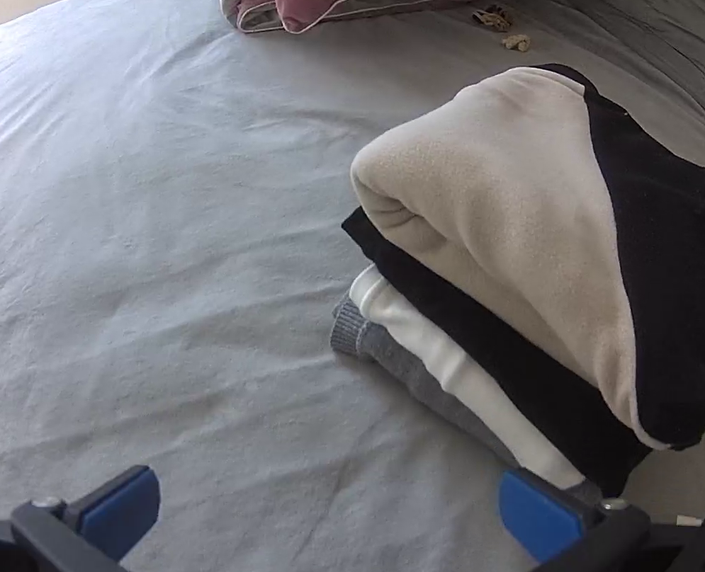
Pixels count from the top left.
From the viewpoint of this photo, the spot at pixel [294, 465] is 11.2 in away.
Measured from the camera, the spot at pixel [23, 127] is 22.8 in away.
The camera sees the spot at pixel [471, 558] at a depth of 9.7 in.
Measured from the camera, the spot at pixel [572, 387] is 8.3 in away.
